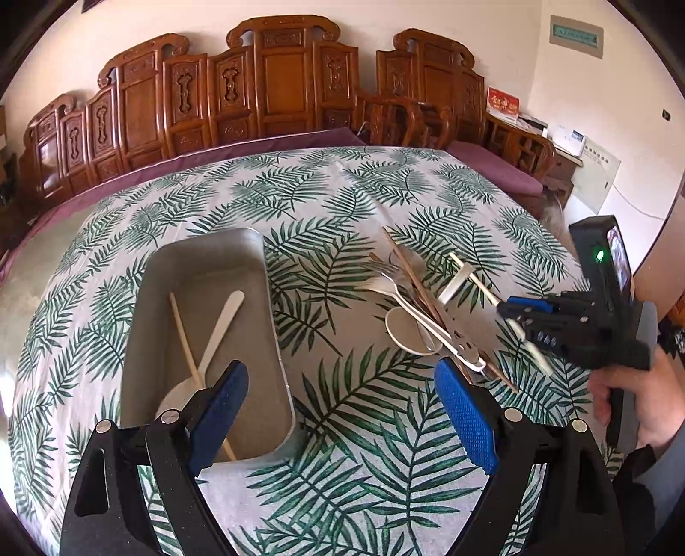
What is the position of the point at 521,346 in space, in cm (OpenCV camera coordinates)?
(18.9, 5.9, 22.7)

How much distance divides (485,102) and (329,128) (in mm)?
992

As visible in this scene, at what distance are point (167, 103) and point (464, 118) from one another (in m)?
1.55

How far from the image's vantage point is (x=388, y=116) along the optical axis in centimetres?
77.2

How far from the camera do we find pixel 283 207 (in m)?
0.37

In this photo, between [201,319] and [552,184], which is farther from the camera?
[552,184]

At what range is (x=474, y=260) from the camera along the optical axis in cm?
31.3

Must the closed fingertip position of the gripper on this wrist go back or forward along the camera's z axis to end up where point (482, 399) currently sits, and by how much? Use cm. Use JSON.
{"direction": "back", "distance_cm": 4.9}

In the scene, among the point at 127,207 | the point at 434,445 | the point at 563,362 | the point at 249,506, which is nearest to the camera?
the point at 249,506

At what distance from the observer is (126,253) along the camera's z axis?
293 millimetres

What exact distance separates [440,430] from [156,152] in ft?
4.57

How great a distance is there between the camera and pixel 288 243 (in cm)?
31.3

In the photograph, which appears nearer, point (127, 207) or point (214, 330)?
point (214, 330)

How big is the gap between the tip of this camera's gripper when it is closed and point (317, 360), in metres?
0.09

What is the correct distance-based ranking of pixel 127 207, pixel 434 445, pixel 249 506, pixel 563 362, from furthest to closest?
pixel 127 207 > pixel 563 362 > pixel 434 445 > pixel 249 506

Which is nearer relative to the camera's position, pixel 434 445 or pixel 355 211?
pixel 434 445

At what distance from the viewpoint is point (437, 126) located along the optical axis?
0.75 metres

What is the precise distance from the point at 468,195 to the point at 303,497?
20.81 inches

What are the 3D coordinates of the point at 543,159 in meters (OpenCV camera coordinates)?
(0.986, -0.644, 0.885)

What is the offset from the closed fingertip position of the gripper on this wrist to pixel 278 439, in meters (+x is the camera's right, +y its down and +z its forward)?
(-0.045, 0.072, 0.034)

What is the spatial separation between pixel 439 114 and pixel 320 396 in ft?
2.90

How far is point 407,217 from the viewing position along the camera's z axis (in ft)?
1.22

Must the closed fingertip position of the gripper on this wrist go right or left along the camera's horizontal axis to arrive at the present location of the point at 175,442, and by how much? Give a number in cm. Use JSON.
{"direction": "left", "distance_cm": 5.0}

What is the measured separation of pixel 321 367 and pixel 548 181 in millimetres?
1595

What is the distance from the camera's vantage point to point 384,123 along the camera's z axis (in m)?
0.81

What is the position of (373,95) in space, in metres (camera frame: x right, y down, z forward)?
(0.126, -0.786, 0.839)

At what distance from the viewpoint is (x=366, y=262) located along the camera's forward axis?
0.29 m
